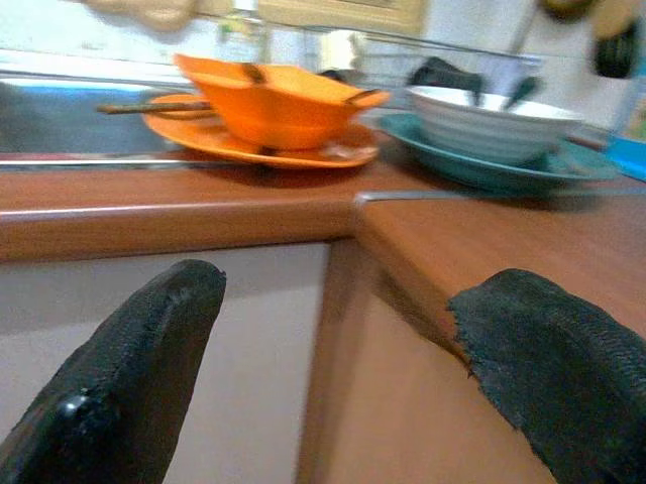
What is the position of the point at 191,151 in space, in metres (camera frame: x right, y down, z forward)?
(-0.116, -0.077, 0.358)

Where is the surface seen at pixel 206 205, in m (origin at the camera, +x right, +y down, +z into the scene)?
(-0.079, -0.023, 0.275)

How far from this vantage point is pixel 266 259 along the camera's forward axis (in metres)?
0.33

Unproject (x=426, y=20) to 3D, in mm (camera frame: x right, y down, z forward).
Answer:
(218, -457, 843)

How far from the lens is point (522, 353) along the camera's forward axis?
77 mm

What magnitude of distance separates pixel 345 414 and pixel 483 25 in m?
0.86

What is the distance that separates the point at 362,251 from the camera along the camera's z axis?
0.34 m

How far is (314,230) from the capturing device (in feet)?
1.01

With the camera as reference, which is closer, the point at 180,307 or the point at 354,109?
the point at 180,307

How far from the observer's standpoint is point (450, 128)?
36.8cm

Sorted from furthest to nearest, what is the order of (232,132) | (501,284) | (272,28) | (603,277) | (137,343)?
(272,28) > (232,132) > (603,277) > (501,284) > (137,343)

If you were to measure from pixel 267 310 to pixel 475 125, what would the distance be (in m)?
0.24

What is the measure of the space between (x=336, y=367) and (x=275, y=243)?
0.19 meters

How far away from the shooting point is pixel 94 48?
69.3 cm

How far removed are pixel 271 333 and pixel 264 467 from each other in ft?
0.72

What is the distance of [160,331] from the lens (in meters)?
0.07

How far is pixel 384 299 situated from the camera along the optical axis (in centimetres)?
34.0

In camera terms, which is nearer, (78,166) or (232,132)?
(78,166)

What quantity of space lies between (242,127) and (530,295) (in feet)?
1.00

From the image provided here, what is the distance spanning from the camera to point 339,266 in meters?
0.36

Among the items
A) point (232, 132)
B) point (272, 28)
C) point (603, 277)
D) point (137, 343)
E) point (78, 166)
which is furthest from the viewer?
point (272, 28)

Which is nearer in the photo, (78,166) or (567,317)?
(567,317)

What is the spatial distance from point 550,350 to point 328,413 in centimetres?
43.5
